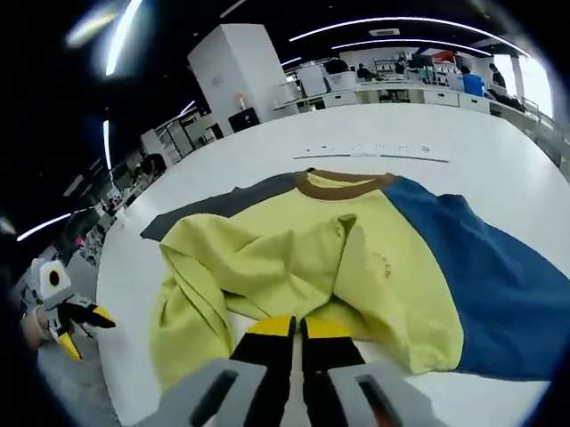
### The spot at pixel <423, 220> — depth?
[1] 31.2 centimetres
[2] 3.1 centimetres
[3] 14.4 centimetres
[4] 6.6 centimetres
[3]

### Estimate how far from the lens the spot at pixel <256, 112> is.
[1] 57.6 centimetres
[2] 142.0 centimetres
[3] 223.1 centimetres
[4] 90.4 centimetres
[3]

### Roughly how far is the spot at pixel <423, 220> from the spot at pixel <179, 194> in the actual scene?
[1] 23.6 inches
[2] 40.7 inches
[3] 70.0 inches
[1]

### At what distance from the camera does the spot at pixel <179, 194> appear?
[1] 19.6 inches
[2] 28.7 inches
[1]

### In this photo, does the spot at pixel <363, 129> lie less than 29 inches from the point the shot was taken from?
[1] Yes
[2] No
[1]

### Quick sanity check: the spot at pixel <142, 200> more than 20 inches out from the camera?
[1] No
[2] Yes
[2]

